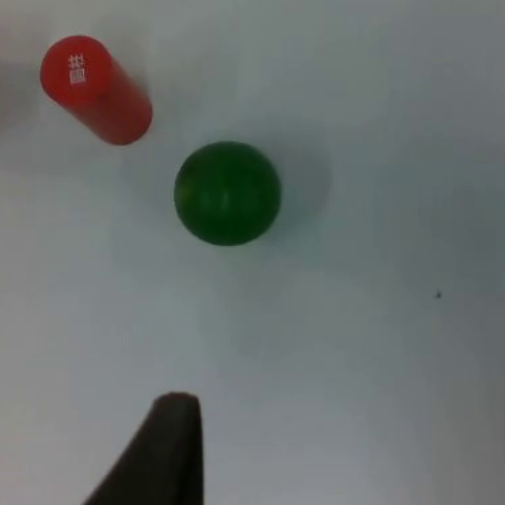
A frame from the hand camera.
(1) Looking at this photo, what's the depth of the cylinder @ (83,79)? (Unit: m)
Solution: 0.315 meters
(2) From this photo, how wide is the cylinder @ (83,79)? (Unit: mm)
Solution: 27 millimeters
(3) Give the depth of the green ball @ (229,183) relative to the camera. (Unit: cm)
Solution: 32.0 centimeters
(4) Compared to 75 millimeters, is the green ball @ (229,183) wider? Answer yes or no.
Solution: no
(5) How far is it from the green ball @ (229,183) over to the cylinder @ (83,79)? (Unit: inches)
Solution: 2.7 inches
